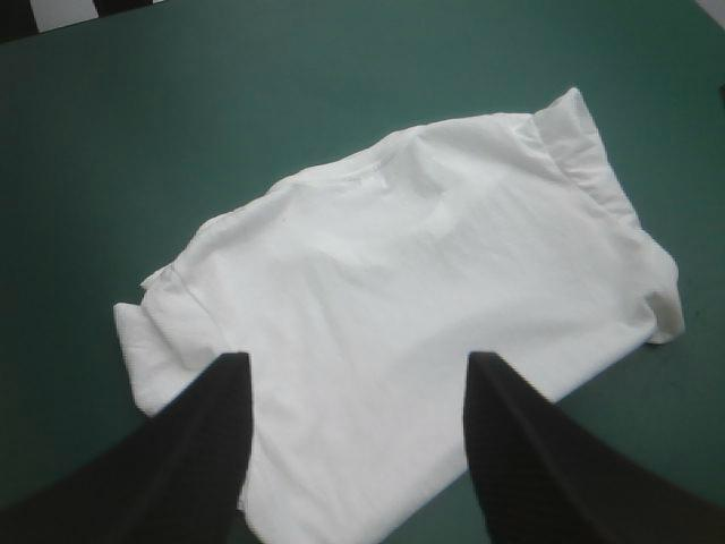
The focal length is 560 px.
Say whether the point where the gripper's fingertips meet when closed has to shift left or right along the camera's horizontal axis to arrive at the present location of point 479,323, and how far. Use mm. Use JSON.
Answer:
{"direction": "right", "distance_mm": 104}

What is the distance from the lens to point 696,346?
1.683 ft

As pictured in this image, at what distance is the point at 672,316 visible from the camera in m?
0.51

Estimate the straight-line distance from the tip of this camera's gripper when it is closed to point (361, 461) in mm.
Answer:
331

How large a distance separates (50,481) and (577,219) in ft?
1.60

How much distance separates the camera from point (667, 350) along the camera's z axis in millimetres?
508

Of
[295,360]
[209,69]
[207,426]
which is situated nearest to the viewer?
[207,426]

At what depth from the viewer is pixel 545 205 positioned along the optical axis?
0.55 metres

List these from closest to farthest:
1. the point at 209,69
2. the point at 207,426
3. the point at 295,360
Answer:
1. the point at 207,426
2. the point at 295,360
3. the point at 209,69

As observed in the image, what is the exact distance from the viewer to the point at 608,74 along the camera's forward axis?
0.66 meters

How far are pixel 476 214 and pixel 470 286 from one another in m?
0.07

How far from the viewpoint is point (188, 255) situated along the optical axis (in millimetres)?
454

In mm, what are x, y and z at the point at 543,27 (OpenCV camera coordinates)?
(222, -260, 677)

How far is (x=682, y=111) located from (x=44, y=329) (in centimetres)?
68.3

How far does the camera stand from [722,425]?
482mm

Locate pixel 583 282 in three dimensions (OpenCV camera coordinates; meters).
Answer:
(0.207, 0.036, 0.517)

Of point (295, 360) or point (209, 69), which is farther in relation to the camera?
point (209, 69)

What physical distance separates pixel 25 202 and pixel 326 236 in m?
0.26

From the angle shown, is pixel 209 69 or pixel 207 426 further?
pixel 209 69

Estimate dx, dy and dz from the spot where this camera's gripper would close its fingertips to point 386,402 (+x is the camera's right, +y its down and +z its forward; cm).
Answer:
(2.1, 9.5, 32.5)

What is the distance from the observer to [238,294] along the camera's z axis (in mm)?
460

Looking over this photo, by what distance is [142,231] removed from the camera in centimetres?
49.3

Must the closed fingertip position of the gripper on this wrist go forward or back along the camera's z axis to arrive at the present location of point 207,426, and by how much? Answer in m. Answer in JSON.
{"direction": "back", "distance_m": 0.031}

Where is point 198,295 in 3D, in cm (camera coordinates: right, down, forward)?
(-12.7, 4.1, 44.8)

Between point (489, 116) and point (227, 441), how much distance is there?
531 millimetres

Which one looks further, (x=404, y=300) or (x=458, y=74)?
(x=458, y=74)
